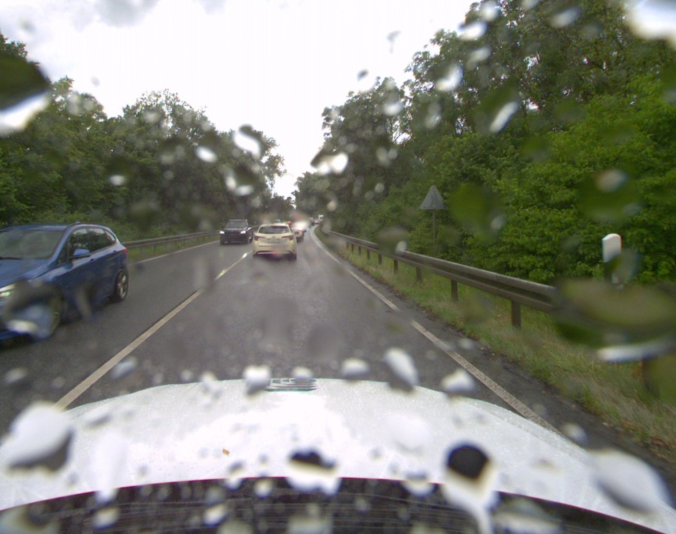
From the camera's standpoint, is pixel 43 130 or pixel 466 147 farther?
pixel 43 130

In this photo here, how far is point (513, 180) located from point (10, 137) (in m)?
20.3

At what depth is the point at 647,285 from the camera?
6.48 m

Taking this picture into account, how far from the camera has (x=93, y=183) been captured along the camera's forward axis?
69.4 ft

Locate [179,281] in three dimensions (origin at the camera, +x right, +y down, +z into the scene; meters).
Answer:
(-4.13, 0.39, 10.70)

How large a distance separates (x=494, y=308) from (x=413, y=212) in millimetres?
10919

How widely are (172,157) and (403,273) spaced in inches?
1085

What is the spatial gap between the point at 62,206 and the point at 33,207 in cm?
243

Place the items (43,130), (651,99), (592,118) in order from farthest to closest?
1. (43,130)
2. (592,118)
3. (651,99)

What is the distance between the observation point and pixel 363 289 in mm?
9644

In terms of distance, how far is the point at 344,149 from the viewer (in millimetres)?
30123

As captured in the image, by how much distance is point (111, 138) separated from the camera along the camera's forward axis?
26587mm

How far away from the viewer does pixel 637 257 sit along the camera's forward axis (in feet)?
22.3

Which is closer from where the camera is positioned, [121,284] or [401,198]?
[121,284]

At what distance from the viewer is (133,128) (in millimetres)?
29344

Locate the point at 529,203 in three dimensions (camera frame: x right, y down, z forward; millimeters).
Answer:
(3709, -1296, 9101)

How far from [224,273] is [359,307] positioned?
5943 millimetres

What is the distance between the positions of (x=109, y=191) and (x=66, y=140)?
22.9 ft

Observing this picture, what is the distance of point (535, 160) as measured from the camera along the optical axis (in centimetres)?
987

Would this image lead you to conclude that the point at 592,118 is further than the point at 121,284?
Yes

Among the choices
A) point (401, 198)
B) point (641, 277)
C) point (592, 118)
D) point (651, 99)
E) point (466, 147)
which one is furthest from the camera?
point (401, 198)

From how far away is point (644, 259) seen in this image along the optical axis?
6579 mm

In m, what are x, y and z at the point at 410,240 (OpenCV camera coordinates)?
(2.74, -1.09, 17.67)
